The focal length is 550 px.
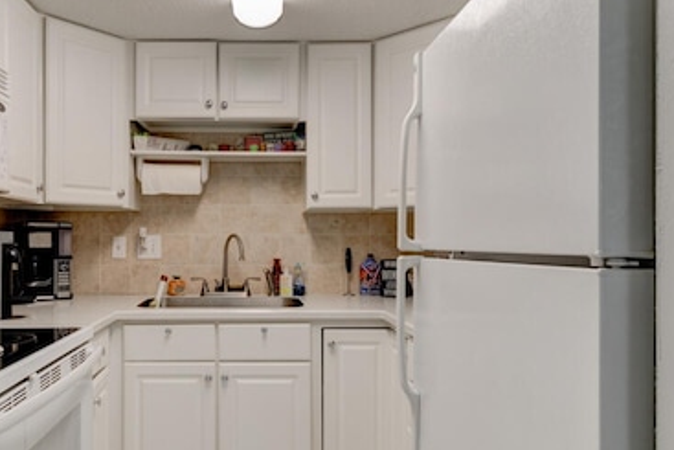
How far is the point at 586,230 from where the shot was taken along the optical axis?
67 centimetres

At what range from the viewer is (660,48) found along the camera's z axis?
63 cm

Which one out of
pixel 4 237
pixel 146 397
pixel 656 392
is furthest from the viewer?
pixel 146 397

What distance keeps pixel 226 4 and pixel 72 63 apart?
75cm

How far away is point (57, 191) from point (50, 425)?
1274 millimetres

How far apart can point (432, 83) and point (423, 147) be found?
15cm

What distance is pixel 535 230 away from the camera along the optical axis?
0.79 m

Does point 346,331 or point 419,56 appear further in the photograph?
point 346,331

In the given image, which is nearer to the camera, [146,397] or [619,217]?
[619,217]

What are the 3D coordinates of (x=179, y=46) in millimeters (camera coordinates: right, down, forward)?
(-764, -850, 2578)

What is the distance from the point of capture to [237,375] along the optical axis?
2252mm

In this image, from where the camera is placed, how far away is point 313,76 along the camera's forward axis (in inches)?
106

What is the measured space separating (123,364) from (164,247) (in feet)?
2.68

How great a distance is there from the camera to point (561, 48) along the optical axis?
28.7 inches

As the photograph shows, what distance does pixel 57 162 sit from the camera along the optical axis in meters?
2.27

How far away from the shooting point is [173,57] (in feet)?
8.45

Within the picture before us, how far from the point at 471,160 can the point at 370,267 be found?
1983mm

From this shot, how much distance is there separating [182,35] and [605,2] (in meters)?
2.24

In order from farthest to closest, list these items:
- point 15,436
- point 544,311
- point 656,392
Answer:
point 15,436 > point 544,311 > point 656,392

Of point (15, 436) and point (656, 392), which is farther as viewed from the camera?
point (15, 436)

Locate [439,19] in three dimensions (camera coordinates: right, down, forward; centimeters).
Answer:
(42, -89, 251)

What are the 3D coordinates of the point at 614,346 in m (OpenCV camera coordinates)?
(0.30, 0.13, 0.65)

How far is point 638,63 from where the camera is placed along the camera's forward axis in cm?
66
